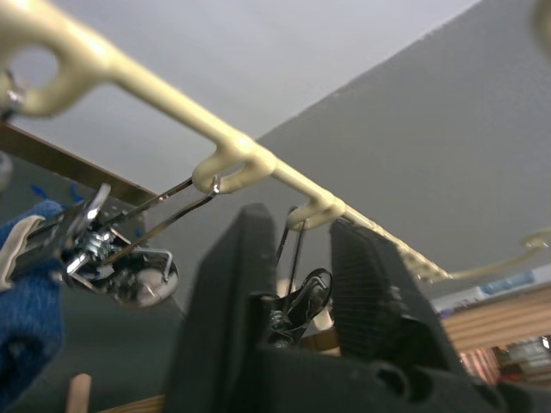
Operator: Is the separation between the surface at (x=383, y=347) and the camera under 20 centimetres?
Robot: yes
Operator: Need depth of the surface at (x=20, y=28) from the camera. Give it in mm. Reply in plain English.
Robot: The surface at (x=20, y=28) sits 71 millimetres from the camera.
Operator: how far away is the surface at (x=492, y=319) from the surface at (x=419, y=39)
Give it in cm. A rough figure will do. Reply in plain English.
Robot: Going straight from the surface at (x=419, y=39) to the surface at (x=492, y=319) covers 66 centimetres.
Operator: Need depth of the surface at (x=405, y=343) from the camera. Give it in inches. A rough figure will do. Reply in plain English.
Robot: From the lens, the surface at (x=405, y=343) is about 3 inches away.
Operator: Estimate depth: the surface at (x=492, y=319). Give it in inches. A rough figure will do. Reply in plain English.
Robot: In this image, the depth of the surface at (x=492, y=319) is roughly 16 inches.
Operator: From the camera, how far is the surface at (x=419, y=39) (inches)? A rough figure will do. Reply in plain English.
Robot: From the viewpoint of this photo, the surface at (x=419, y=39) is 31 inches away.
